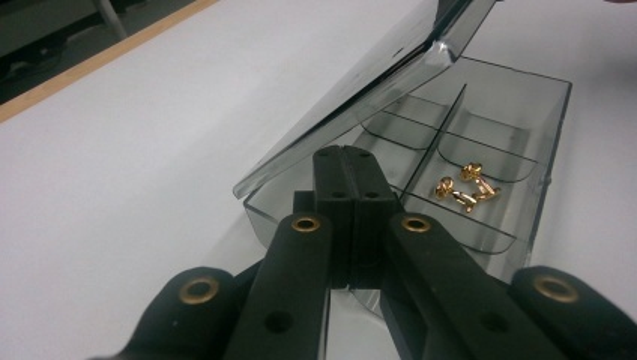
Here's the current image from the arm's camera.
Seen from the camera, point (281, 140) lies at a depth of 0.24 m.
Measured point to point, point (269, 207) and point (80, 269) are 0.12 m apart.
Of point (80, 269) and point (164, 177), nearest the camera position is point (80, 269).
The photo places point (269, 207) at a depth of 0.20 m.
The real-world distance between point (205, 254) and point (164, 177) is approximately 0.08 m.
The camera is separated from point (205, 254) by 0.19 m.
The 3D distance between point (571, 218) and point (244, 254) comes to 0.20 m.
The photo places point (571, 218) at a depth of 0.19 m.
